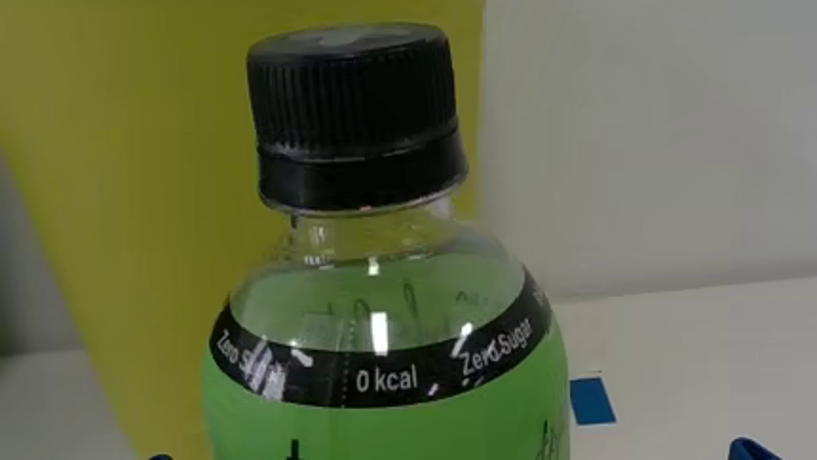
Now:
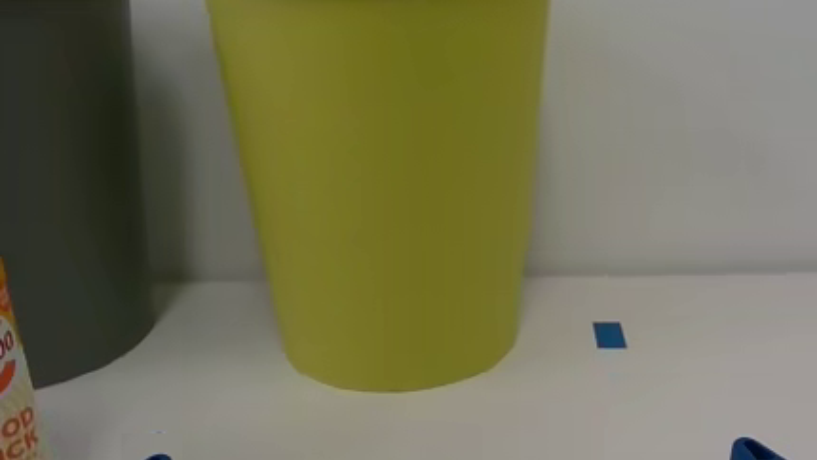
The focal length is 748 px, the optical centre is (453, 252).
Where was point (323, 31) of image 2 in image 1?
[104, 12]
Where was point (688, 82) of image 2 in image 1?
[665, 47]
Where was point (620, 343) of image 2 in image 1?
[604, 412]
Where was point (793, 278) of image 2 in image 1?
[799, 286]
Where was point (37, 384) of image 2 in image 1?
out of view
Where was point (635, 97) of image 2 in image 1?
[597, 71]
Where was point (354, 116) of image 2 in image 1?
[180, 153]
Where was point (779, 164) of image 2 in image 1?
[780, 146]
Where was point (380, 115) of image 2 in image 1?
[225, 147]
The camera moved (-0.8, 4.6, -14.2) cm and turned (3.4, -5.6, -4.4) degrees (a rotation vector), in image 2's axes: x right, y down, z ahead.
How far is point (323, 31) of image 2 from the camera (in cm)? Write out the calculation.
Same point in image 1: (104, 12)
Lens distortion: small
Without the rotation = (104, 12) rotated by (-3.4, 5.6, 4.4) degrees = (211, 46)
Parallax in x = 211 - 323 = -112 px
Pixels from centre = 211 - 453 = -242 px
Depth = (focal length · move right - pixels from centre · move ahead) / parallax = (748 · (-0.8) - (-242) · (-14.2)) / (-112) = (-598.4 - 3436.4) / (-112) = -4034.8 / (-112) = 36.0 cm
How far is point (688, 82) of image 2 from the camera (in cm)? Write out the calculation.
Same point in image 1: (665, 47)
Lens distortion: small
Without the rotation = (665, 47) rotated by (-3.4, 5.6, 4.4) degrees = (757, 108)
Parallax in x = 757 - 688 = 69 px
Pixels from centre = 757 - 453 = 304 px
Depth = (focal length · move right - pixels from centre · move ahead) / parallax = (748 · (-0.8) - 304 · (-14.2)) / 69 = (-598.4 - (-4316.8)) / 69 = 3718.4 / 69 = 53.9 cm
